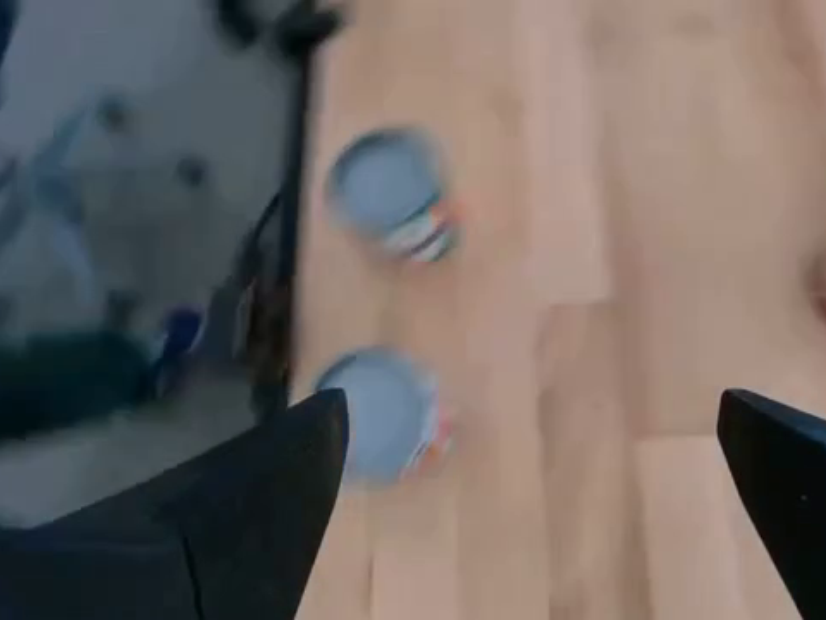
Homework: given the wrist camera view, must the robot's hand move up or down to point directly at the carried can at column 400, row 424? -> down
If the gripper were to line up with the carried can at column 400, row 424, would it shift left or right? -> left
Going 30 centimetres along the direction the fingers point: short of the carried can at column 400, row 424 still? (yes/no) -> no
